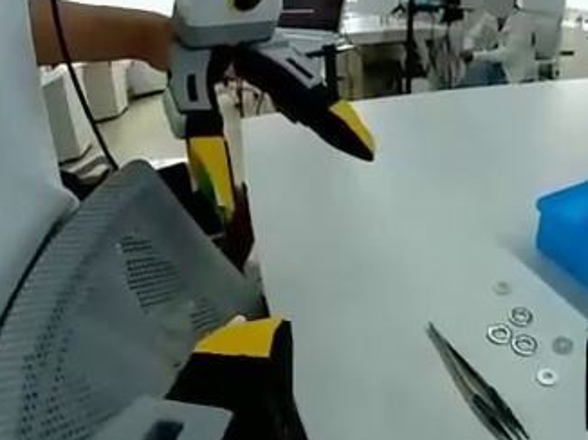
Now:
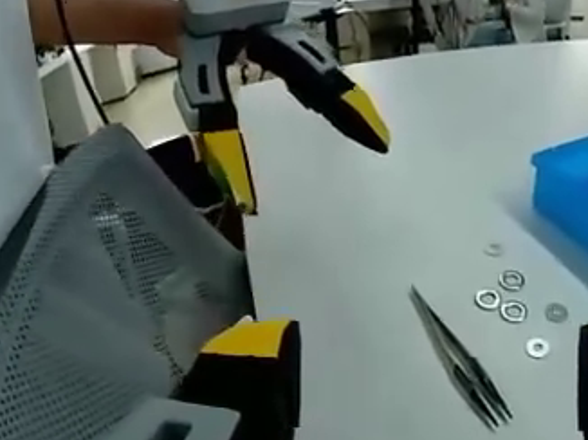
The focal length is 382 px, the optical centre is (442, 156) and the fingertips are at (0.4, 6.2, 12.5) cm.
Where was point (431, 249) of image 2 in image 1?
[442, 288]
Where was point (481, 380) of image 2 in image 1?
[499, 407]
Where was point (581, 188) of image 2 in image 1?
[581, 229]
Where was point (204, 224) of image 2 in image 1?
[216, 251]
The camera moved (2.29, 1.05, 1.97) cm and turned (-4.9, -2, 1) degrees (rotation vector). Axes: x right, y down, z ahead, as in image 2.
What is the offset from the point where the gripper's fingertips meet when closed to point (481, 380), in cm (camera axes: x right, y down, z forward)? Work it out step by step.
In image 1: (499, 407)
Lens distortion: too large to triangulate
Depth by eye ≈ 20.3 cm
Right of the camera ≈ 2.3 cm
Down from the camera ≈ 13.6 cm
Offset = (right, down, depth) - fingertips = (2.3, 13.6, 20.3) - (0.4, 6.2, 12.5) = (1.9, 7.4, 7.8) cm
Would closing now pinch that exact spot? no
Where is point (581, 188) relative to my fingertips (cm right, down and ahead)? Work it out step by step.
In image 1: (581, 229)
Lens distortion: too large to triangulate
Depth by eye ≈ 29.3 cm
Right of the camera ≈ 11.2 cm
Down from the camera ≈ 2.6 cm
Offset = (right, down, depth) - fingertips = (11.2, 2.6, 29.3) - (0.4, 6.2, 12.5) = (10.8, -3.6, 16.8) cm
Would closing now pinch that exact spot? no
